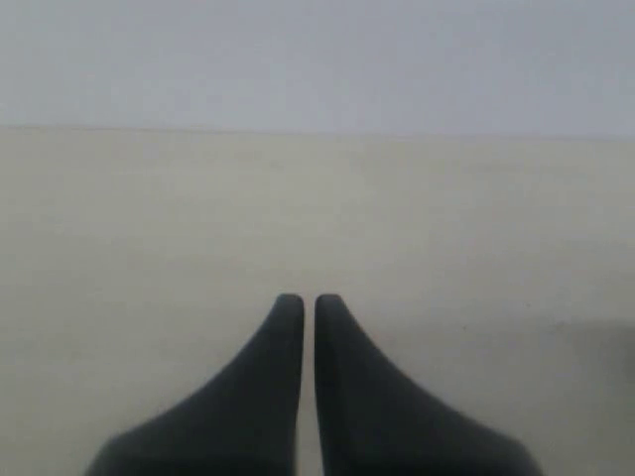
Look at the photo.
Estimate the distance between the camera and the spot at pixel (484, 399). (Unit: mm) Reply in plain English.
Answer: Maybe 326 millimeters.
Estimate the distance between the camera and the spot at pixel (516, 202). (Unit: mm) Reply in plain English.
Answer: Maybe 535 millimeters.
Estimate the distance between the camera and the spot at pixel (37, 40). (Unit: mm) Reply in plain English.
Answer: Maybe 605 millimeters.
